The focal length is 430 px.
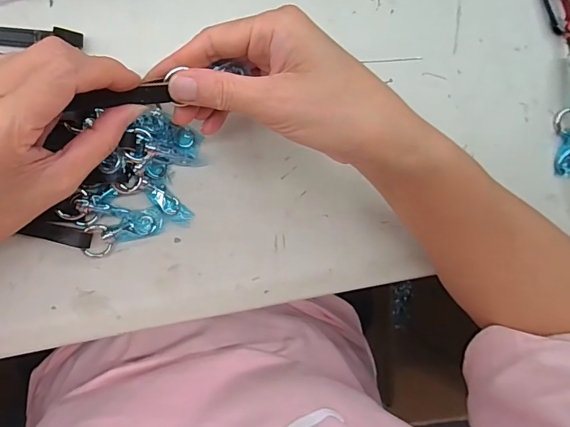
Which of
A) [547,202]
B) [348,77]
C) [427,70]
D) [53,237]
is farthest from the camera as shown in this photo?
[547,202]

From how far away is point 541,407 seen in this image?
0.280 m

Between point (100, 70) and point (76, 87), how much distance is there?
1.5 cm

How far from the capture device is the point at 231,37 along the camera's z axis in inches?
8.44

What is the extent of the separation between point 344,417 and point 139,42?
0.880 ft

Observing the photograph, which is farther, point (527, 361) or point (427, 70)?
point (427, 70)

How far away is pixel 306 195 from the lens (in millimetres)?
320

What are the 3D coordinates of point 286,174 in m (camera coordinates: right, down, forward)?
(0.000, -0.030, 0.314)

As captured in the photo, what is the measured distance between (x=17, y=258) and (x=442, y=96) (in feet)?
1.089

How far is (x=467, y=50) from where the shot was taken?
34.7 cm

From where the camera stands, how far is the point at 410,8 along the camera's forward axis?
329 mm

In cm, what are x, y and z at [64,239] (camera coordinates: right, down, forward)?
(-14.7, 1.8, 26.6)

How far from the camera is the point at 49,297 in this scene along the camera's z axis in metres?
0.274

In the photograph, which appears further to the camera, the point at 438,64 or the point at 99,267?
the point at 438,64

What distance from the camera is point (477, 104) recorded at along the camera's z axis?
35.2 centimetres

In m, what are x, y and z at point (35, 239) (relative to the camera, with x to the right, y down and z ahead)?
(-0.166, 0.018, 0.263)

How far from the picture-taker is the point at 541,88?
0.371 meters

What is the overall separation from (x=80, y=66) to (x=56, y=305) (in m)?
0.178

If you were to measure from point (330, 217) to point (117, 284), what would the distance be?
15.9 centimetres

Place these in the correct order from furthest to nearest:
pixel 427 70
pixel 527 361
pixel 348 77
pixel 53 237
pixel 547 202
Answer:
pixel 547 202 → pixel 427 70 → pixel 527 361 → pixel 53 237 → pixel 348 77

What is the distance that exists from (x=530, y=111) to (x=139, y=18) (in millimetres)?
312

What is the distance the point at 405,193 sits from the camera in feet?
0.868

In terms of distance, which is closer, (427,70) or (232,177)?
(232,177)
